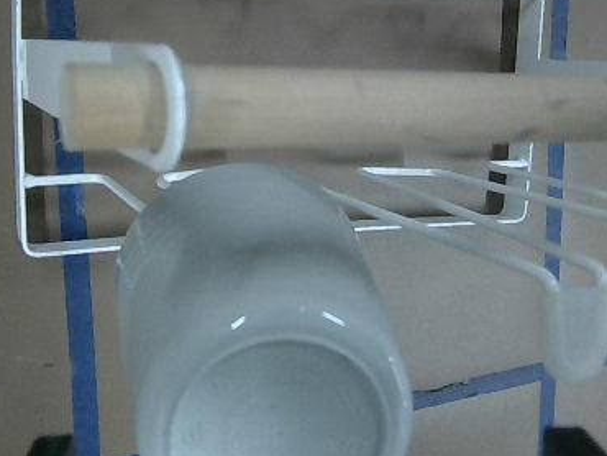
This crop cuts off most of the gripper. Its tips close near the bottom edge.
Prompt: gripper-frame offset to the pale grey IKEA cup at (264, 360)? Measure in cm. Reply in plain English.
Response: Shift 0.8 cm left, 2.2 cm up and 0.9 cm back.

